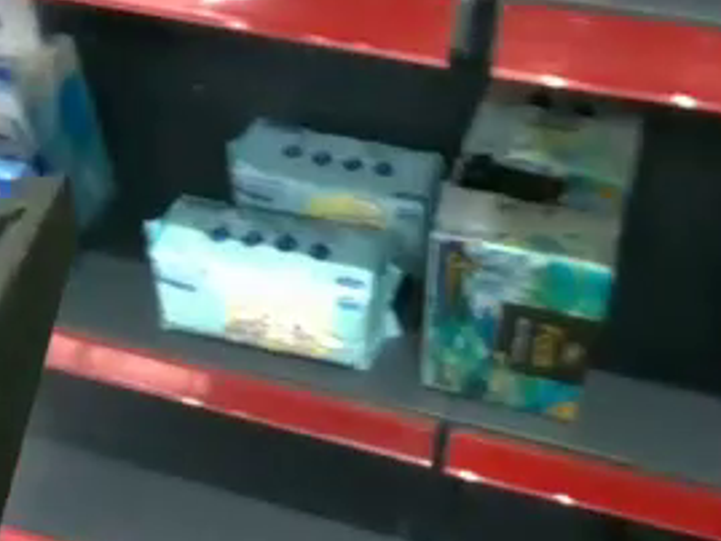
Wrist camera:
(1) What width must the gripper clear to close on the blue carton at (274, 279) (cm)? Number only.
Solution: 11.9
(2) Where along the depth axis is the blue carton at (274, 279), counting from the camera (cm)? Number only.
Solution: 73.9
(3) Let me know the length of the blue carton at (274, 279). Use cm. Number only.
Solution: 20.9
